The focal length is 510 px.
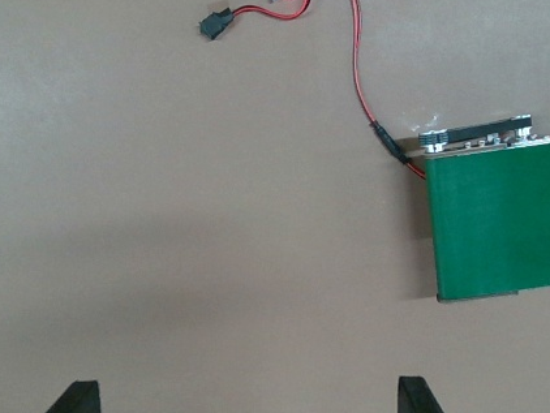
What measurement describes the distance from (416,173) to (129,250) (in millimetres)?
344

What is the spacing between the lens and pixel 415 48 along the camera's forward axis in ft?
1.78

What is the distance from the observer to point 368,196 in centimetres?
57.5

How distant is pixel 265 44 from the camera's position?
21.65 inches

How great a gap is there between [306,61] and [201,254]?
0.25m

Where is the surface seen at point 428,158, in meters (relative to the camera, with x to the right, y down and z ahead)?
(0.153, -0.048, 0.500)

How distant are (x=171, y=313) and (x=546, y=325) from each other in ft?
1.47

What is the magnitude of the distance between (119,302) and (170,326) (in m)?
0.07

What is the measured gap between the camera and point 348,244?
0.59 m

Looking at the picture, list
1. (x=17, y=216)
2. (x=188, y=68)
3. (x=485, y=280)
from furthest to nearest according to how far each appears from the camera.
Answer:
1. (x=17, y=216)
2. (x=188, y=68)
3. (x=485, y=280)

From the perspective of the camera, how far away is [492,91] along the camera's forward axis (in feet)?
1.79

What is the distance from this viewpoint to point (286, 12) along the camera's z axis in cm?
54.2

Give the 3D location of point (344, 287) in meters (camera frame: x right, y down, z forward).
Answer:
(0.082, 0.095, 0.596)

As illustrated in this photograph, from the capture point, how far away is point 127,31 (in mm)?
554

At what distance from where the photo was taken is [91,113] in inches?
22.55

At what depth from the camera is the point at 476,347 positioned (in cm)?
60.2

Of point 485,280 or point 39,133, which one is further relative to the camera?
point 39,133

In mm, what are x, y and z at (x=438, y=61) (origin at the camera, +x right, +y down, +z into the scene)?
(178, -158, 544)

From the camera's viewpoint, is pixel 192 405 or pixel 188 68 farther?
pixel 192 405

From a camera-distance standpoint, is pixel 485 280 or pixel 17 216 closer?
pixel 485 280

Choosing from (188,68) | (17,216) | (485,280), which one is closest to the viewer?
(485,280)

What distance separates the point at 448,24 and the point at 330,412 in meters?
0.48

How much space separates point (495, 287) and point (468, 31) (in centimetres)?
27.3
